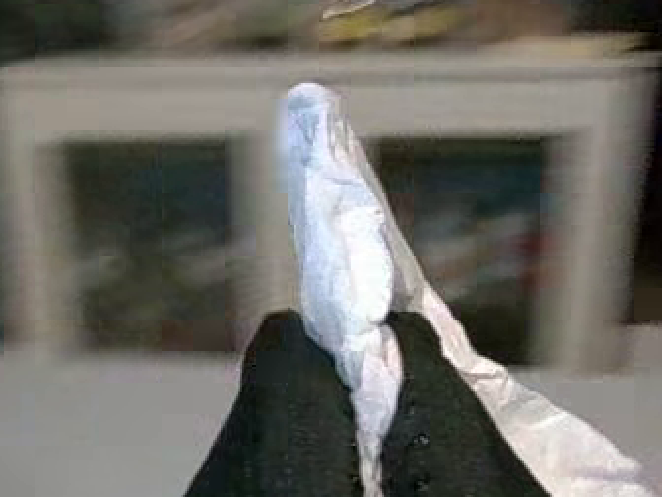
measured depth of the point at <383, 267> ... 9 cm
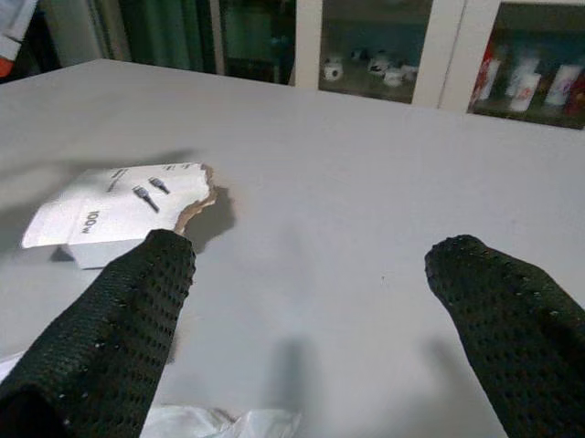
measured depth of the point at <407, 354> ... 18 cm
